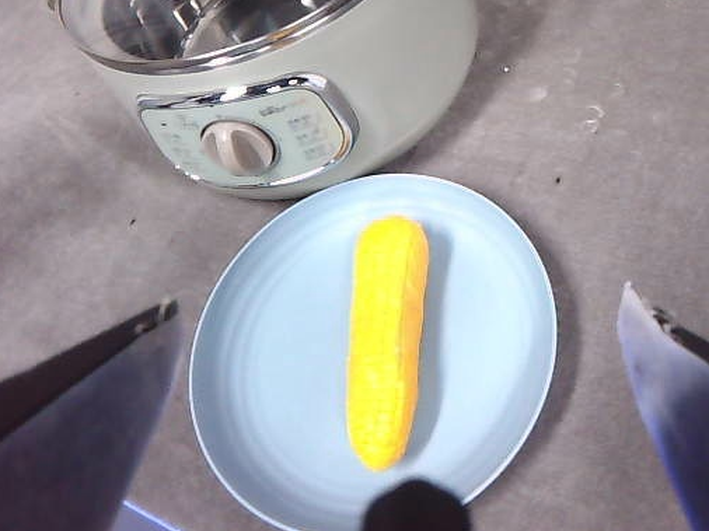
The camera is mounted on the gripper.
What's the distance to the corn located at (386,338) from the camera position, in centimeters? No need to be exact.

approx. 31cm

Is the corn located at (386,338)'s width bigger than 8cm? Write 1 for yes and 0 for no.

0

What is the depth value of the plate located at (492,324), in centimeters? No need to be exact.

approx. 34cm

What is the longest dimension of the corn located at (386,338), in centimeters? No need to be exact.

approx. 13cm

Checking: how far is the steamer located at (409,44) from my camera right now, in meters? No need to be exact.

approx. 0.35m

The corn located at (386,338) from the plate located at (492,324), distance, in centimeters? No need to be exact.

approx. 6cm

